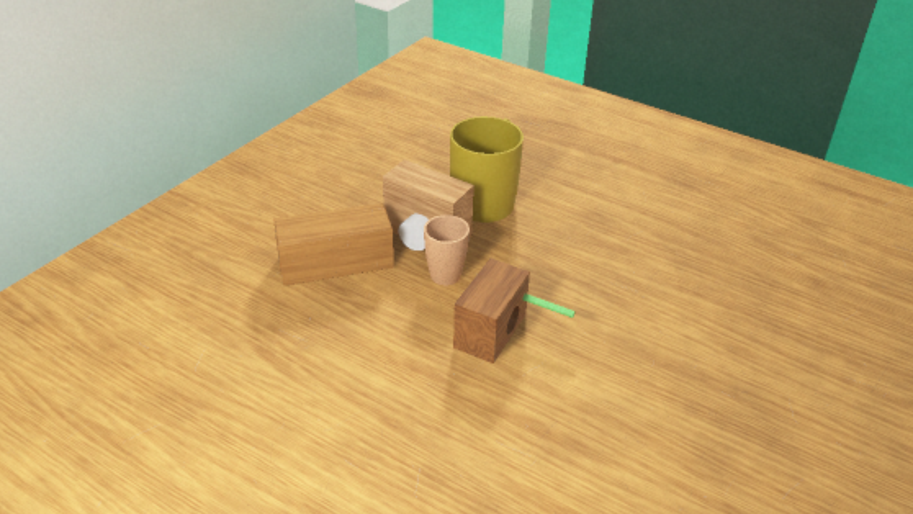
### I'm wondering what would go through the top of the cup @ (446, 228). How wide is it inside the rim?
Roughly 4cm.

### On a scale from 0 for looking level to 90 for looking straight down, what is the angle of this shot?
Roughly 40°.

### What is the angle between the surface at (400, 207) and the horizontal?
Roughly 90°.

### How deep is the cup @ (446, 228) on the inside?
Roughly 6cm.

